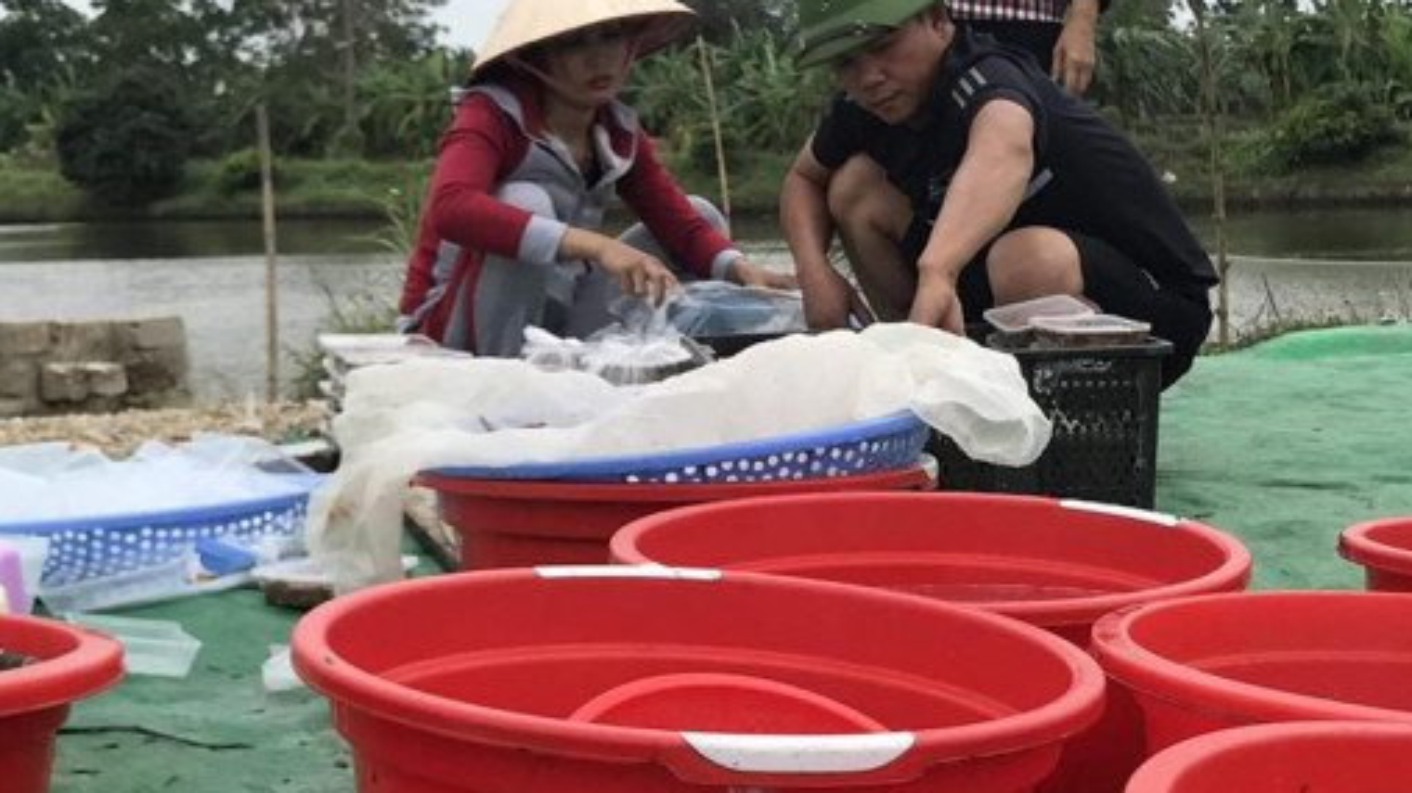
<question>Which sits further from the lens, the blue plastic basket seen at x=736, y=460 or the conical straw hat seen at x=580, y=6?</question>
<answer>The conical straw hat is further.</answer>
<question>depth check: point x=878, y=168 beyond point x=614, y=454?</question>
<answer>yes</answer>
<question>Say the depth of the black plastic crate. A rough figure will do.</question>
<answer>About 4.3 metres from the camera.</answer>
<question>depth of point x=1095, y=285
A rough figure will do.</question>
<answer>4.5 metres.</answer>
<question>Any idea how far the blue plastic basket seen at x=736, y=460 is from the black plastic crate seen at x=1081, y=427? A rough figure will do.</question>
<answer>Close to 0.9 metres.</answer>
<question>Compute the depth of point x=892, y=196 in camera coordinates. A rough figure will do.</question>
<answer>4.7 metres, roughly.</answer>
